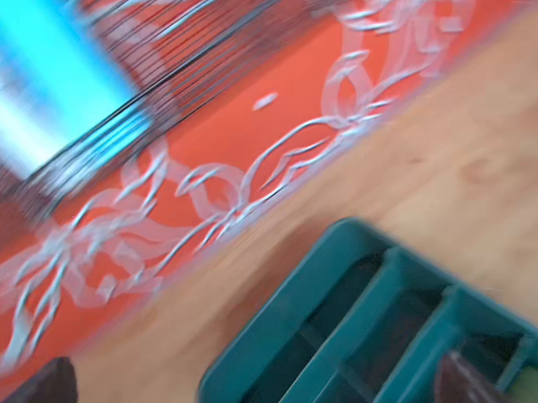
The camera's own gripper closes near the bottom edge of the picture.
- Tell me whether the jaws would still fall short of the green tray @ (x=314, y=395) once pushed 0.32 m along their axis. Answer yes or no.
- No
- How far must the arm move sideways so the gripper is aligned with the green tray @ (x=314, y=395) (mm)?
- Right: 65 mm
